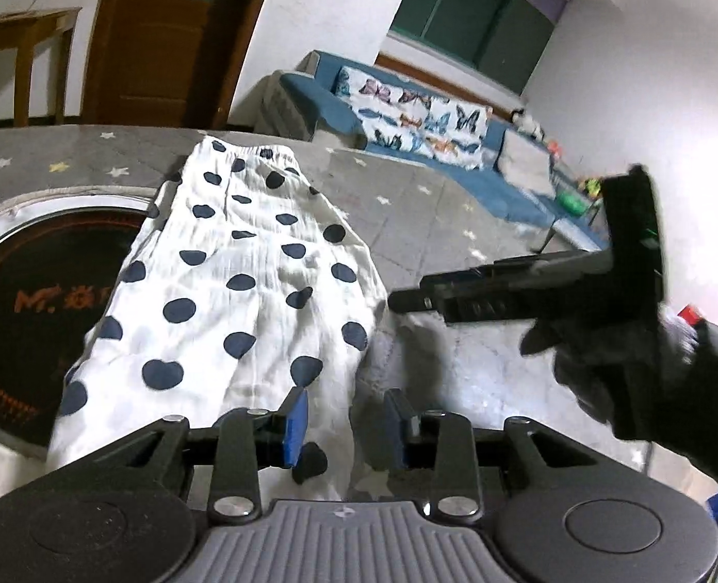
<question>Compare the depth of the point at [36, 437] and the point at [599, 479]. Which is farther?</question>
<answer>The point at [36, 437].</answer>
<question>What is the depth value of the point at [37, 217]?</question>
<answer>Around 0.8 feet.</answer>
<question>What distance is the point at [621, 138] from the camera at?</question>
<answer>Around 8.3 feet.</answer>
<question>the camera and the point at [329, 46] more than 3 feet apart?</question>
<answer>Yep.</answer>
